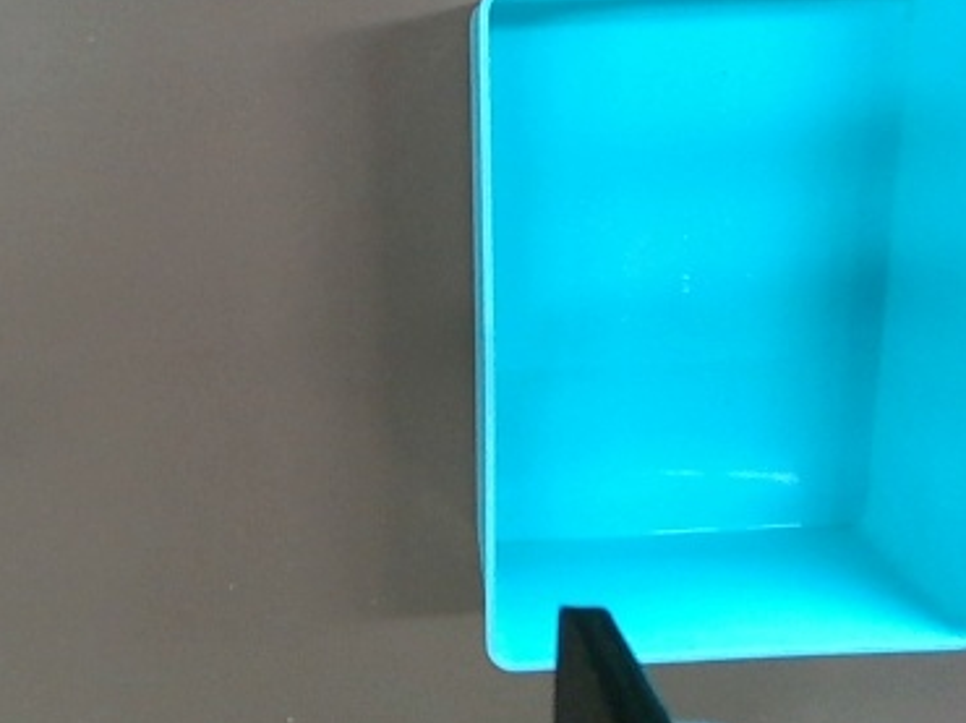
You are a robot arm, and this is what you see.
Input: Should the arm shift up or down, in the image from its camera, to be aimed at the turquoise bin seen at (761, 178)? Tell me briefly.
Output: Up, as the camera sees it.
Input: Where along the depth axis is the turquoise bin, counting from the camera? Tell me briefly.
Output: I'd say 523 millimeters.
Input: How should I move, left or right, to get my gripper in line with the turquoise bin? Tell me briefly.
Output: It's right for the turquoise bin.
